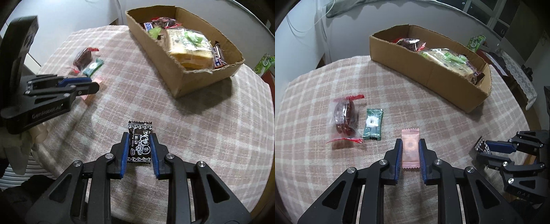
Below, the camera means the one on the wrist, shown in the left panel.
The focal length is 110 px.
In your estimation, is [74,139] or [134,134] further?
[74,139]

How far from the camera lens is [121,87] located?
173 millimetres

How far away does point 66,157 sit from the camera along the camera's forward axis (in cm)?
13.5

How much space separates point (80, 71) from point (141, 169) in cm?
22.7

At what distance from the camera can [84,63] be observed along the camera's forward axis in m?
0.199

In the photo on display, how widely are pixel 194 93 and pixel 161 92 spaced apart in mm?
56

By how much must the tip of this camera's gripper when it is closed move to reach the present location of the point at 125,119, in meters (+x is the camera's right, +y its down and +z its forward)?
(-0.019, -0.021, 0.022)

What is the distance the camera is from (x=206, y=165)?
0.195 ft

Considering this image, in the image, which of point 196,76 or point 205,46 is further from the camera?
point 205,46

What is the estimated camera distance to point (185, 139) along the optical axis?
132 millimetres

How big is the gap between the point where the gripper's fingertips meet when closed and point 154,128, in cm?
2.8

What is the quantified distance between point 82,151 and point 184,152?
0.492 ft

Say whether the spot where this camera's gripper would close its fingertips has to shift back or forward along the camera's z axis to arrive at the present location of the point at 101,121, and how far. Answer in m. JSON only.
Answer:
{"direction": "forward", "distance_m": 0.024}

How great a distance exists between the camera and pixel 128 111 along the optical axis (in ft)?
0.510

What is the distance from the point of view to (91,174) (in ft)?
0.201

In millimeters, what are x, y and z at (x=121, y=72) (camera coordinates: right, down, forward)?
(-31, -66, 185)

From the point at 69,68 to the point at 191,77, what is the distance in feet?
0.870

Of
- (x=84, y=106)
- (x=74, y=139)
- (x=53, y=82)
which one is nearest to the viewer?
(x=53, y=82)

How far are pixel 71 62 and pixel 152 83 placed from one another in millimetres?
223

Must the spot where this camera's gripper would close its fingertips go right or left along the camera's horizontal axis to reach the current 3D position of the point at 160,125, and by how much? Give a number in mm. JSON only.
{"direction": "right", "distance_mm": 31}

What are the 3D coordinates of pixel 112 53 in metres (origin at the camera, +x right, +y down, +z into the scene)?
(-0.057, -0.124, 0.209)

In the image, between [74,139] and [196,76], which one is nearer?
[196,76]

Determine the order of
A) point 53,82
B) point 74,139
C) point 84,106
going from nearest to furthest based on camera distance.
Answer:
point 53,82 < point 74,139 < point 84,106

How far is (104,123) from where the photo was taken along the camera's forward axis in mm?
152

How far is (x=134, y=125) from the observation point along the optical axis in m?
0.123

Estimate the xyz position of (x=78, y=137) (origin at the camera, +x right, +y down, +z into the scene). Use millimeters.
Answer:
(-96, 46, 147)

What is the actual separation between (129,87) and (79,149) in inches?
5.17
